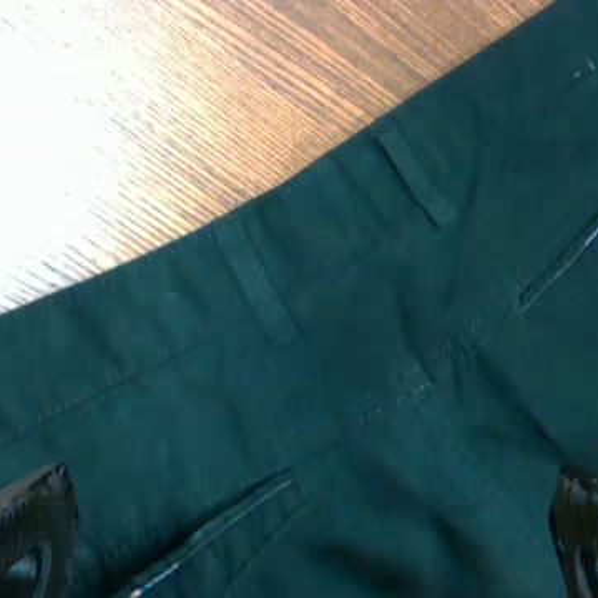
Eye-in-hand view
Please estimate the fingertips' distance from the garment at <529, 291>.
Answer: about 18.2 centimeters
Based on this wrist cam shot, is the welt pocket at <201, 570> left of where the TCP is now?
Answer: yep
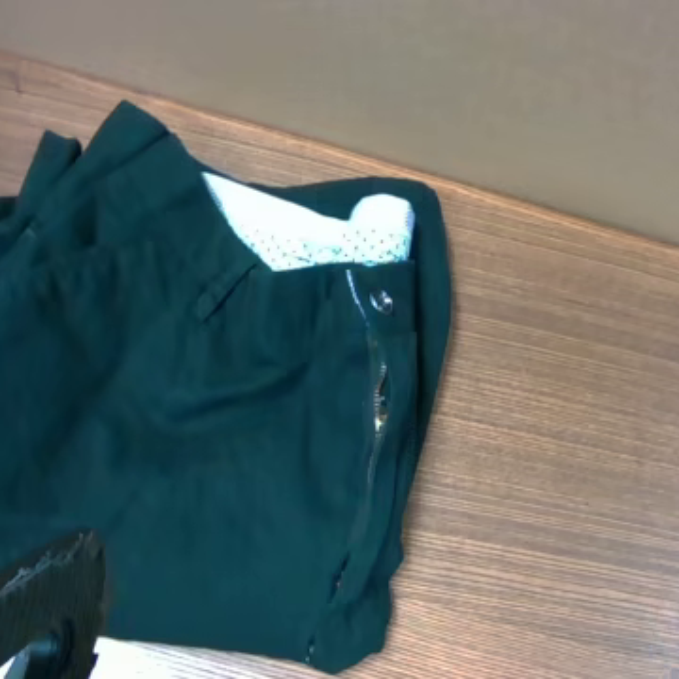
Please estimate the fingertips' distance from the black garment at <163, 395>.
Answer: about 25.7 centimeters
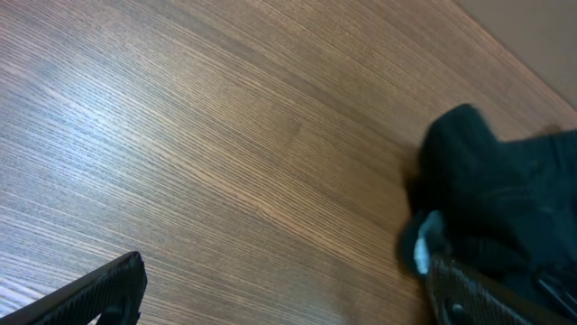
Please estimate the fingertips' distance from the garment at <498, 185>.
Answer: about 24.8 centimeters
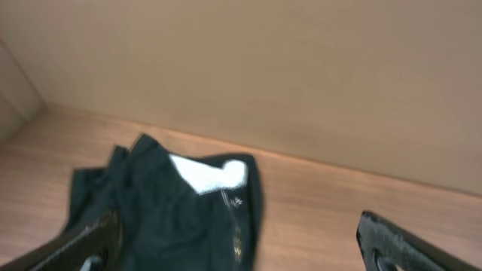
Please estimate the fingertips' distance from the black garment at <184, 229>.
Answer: about 27.7 centimeters
